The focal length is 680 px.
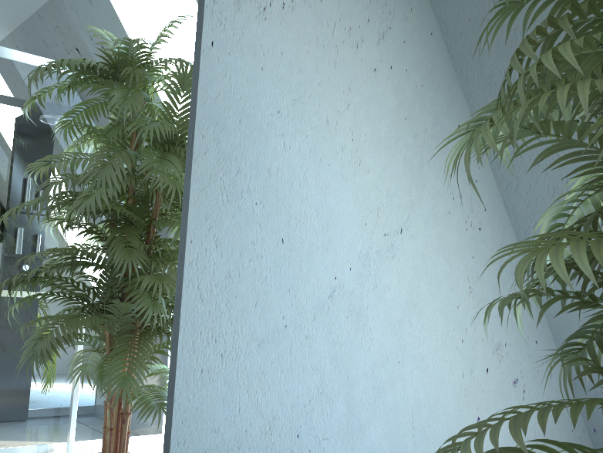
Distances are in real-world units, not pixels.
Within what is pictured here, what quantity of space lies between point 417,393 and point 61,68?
1.39 meters

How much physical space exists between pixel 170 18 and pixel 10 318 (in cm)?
78

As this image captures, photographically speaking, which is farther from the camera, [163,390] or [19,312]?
[163,390]

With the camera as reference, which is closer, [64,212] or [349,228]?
[64,212]

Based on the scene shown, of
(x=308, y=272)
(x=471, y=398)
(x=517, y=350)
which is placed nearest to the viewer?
(x=308, y=272)

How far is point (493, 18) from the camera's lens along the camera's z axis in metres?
1.29

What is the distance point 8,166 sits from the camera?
1.38m

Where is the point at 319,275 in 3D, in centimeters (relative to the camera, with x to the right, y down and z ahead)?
(5, 14, 188)

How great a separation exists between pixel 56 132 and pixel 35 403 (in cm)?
57

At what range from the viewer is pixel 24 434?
4.54 feet

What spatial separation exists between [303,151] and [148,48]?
0.50 m

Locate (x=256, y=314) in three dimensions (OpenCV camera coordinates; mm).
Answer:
(-115, 224, 1742)

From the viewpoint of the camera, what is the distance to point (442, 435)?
86.1 inches

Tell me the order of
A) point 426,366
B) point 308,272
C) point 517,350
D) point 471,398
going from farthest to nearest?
point 517,350 → point 471,398 → point 426,366 → point 308,272

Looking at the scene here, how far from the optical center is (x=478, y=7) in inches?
83.1

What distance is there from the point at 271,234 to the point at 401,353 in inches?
23.8

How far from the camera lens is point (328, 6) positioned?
1935mm

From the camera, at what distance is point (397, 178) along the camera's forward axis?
2.09m

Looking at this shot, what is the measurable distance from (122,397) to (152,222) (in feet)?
1.31

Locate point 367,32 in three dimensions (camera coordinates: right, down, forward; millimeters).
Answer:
(195, -575, 2032)

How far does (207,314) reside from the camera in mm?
1651

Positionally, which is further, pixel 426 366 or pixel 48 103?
pixel 426 366

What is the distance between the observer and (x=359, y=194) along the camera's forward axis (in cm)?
199
